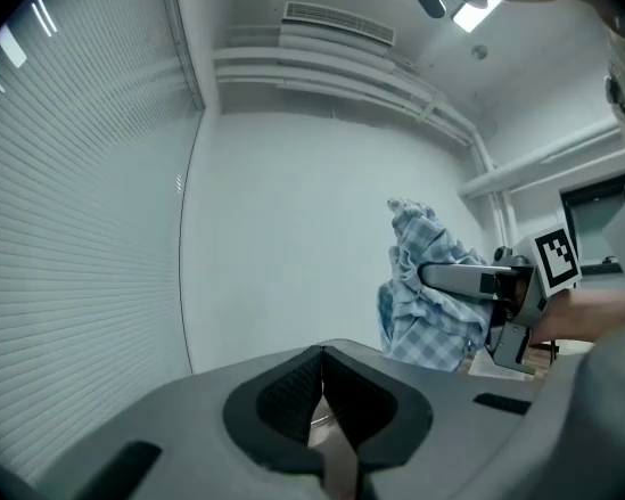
(1) Where along the depth axis is pixel (321, 207), counting from the camera?
A. 1.30 metres B. 0.71 metres C. 0.39 metres
Solution: A
(2) How far does the camera sit from pixel (336, 197)?
A. 1.34 metres B. 0.85 metres
Solution: A
(3) camera to pixel (186, 261) distance pls
A. 1.93 metres B. 0.89 metres C. 9.05 metres D. 4.18 metres
Solution: B
